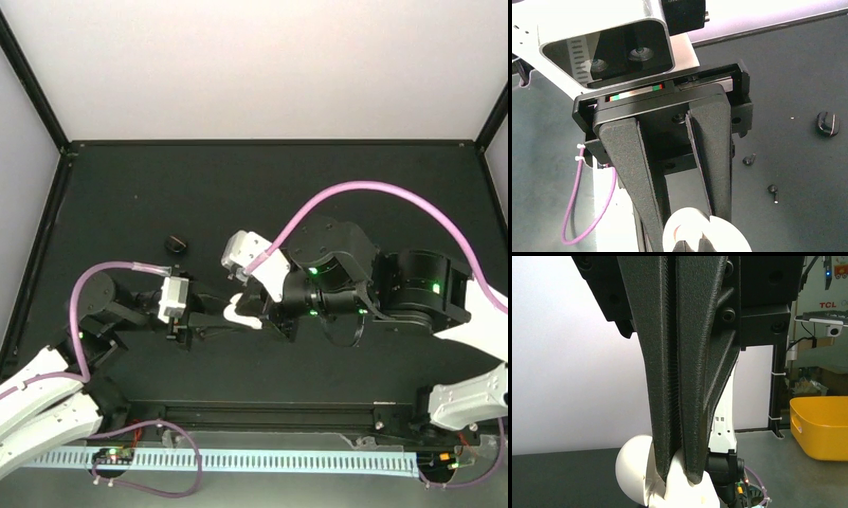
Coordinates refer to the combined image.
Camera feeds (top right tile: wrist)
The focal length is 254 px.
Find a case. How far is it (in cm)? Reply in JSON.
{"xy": [716, 228], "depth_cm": 10.6}
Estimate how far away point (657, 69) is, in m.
0.112
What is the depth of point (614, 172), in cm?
50.1
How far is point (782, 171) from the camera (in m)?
0.489
